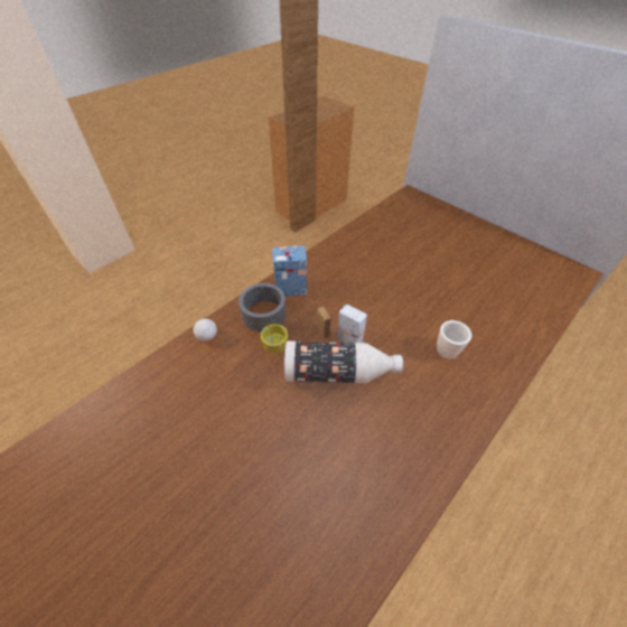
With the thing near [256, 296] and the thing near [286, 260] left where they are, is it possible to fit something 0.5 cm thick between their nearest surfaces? Yes
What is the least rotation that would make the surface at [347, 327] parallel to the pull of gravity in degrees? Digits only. 0
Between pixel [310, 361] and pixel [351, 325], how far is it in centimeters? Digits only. 10.7
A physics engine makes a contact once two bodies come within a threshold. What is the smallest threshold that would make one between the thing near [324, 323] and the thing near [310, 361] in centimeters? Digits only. 4.1
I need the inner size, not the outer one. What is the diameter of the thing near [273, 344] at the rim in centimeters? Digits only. 4.5
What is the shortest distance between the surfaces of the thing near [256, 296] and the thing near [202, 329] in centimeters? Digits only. 5.4
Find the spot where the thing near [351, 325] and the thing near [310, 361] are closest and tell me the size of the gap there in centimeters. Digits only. 1.7
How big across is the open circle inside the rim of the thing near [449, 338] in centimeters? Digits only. 4.7
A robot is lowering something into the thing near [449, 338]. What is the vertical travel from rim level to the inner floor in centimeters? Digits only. 5.3
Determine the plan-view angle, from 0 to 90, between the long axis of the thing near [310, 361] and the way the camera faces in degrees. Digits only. 89
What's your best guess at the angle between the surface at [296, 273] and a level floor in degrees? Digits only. 90
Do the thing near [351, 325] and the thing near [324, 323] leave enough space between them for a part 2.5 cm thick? No
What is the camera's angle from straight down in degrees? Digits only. 40
